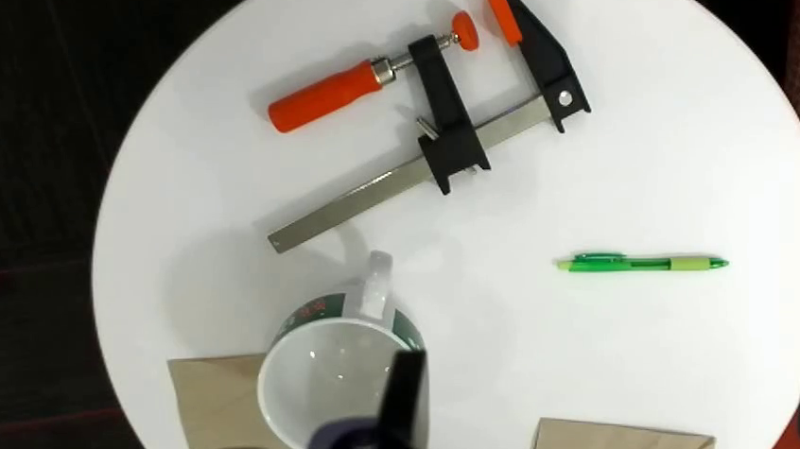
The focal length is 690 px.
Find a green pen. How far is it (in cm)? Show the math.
Position in the image: (642, 265)
Opposite edges: (557, 262), (728, 262)
Apparent size = 728 − 557 = 171 px
Actual size ≈ 13.8 cm
Distance from the camera = focal length × actual size ÷ apparent size = 690 × 13.8 ÷ 171 = 55.7 cm
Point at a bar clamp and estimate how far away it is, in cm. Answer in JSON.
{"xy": [453, 148], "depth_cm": 49.3}
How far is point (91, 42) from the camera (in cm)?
119.6
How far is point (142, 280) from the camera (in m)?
0.542
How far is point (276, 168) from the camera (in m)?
0.509
